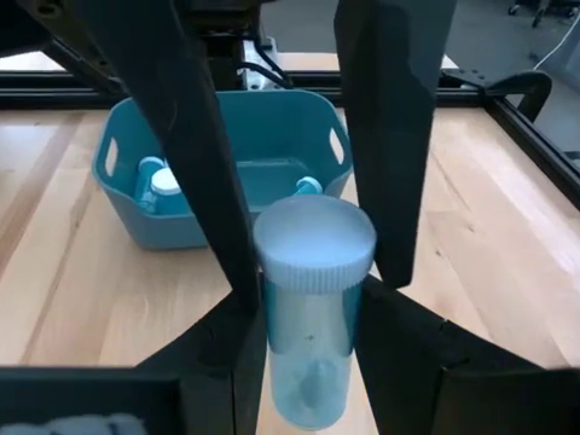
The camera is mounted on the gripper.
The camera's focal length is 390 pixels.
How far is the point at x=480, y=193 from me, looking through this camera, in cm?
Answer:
About 41.8 centimeters.
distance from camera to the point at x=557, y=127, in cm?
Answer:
It's about 230.7 centimeters away.
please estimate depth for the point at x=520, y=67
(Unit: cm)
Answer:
It's roughly 279.0 centimeters from the lens.
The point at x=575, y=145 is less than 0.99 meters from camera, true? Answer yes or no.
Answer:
no
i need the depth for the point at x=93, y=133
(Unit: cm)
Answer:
Its depth is about 45.1 centimeters.
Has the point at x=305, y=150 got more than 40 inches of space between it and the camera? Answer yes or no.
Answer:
no
